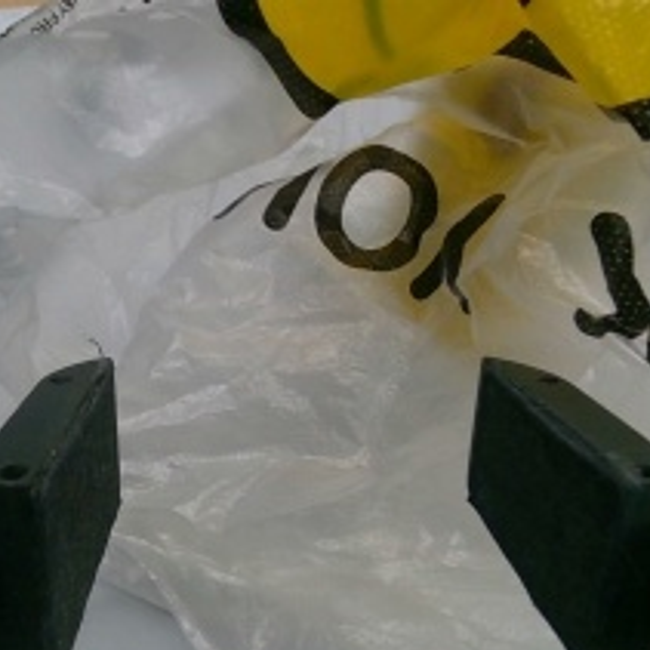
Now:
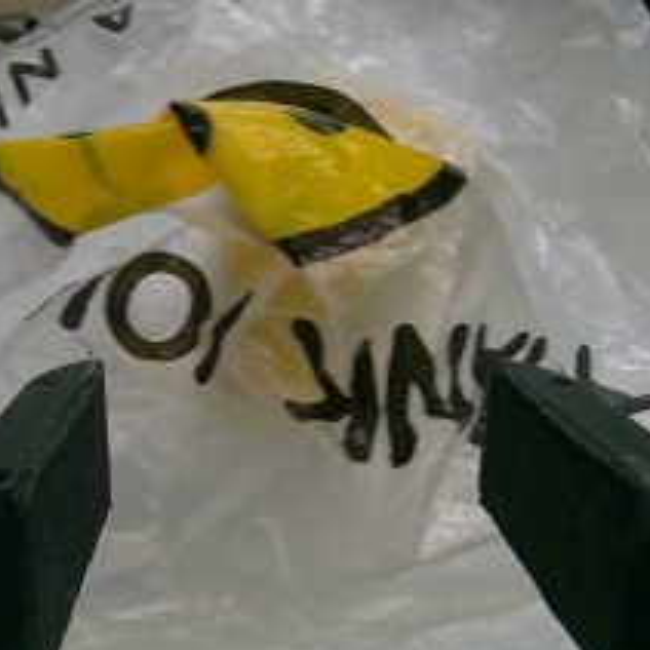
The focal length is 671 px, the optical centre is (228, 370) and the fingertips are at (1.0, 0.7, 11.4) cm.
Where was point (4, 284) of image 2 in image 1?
[223, 166]
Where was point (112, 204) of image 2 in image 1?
[377, 70]
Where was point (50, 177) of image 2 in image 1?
[323, 24]
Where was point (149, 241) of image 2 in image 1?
[360, 139]
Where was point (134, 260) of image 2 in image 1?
[349, 155]
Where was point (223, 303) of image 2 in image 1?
[452, 209]
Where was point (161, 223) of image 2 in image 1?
[377, 118]
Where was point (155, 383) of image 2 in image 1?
[366, 295]
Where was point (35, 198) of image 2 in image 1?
[299, 51]
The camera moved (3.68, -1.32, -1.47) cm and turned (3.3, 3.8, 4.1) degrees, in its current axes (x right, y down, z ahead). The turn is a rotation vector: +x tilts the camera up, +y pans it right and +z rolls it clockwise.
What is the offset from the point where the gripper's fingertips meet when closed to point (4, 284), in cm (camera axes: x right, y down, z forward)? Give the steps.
In image 1: (223, 166)
Lens distortion: small
Corrected for the turn = (223, 166) rotated by (-3.3, -3.8, -4.1) degrees = (166, 209)
Disparity in x = 166 - 4 = 162 px
Pixels from centre = 166 - 228 = -62 px
Depth = (focal length * move right - pixels from centre * move ahead) / disparity = (671 * 3.68 - (-62) * (-1.47)) / 162 = (2469.28 - 91.14) / 162 = 2378.14 / 162 = 14.7 cm
Right of the camera = (x - centre x) * depth / focal length = (4 - 228) * 14.7 / 671 = -4.9 cm
Down from the camera = (y - centre y) * depth / focal length = (284 - 370) * 14.7 / 671 = -1.9 cm
From the fingertips = (right, down, depth) - fingertips = (-4.9, -1.9, 14.7) - (1.0, 0.7, 11.4) = (-5.9, -2.6, 3.3) cm
Would closing now pinch that exact spot? no
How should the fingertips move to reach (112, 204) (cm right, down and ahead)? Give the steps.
In image 1: (377, 70)
Lens distortion: small
Corrected for the turn = (377, 70) rotated by (-3.3, -3.8, -4.1) degrees = (308, 110)
Disparity in x = 308 - 112 = 196 px
Pixels from centre = 308 - 228 = 80 px
Depth = (focal length * move right - pixels from centre * move ahead) / disparity = (671 * 3.68 - 80 * (-1.47)) / 196 = (2469.28 - (-117.6)) / 196 = 2586.88 / 196 = 13.2 cm
Right of the camera = (x - centre x) * depth / focal length = (112 - 228) * 13.2 / 671 = -2.3 cm
Down from the camera = (y - centre y) * depth / focal length = (204 - 370) * 13.2 / 671 = -3.3 cm
From the fingertips = (right, down, depth) - fingertips = (-2.3, -3.3, 13.2) - (1.0, 0.7, 11.4) = (-3.3, -4.0, 1.8) cm
Would closing now pinch that exact spot? no
